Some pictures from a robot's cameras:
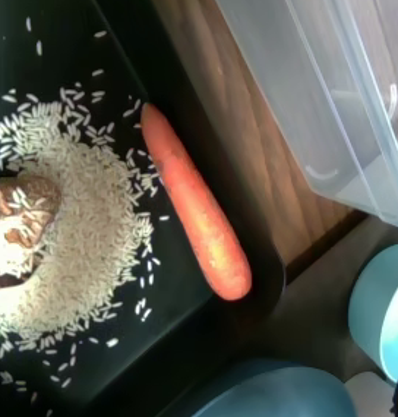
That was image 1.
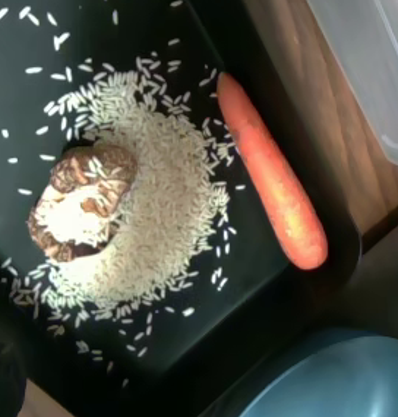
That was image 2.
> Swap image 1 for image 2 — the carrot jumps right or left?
right
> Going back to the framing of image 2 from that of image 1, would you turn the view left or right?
left
